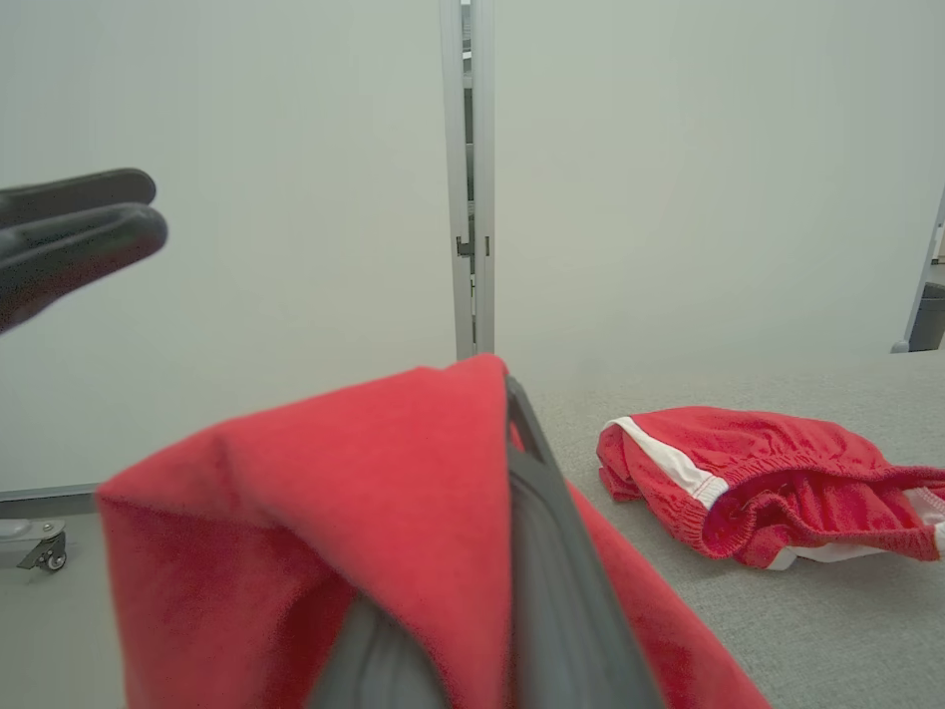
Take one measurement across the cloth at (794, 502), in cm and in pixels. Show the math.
Real size: about 10.4 cm
Edges: (788, 566), (804, 419)
Size in pixels = sqrt((804 - 788)^2 + (566 - 419)^2) = 148 px
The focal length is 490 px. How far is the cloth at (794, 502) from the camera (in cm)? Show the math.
Distance from the camera = focal length * real size / size in pixels = 490 * 10.4 / 148 = 34.4 cm
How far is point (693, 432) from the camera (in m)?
0.374
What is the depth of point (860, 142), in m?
0.908
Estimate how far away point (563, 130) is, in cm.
83.2
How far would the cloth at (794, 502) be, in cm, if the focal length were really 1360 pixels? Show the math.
Distance from the camera = focal length * real size / size in pixels = 1360 * 10.4 / 148 = 95.6 cm
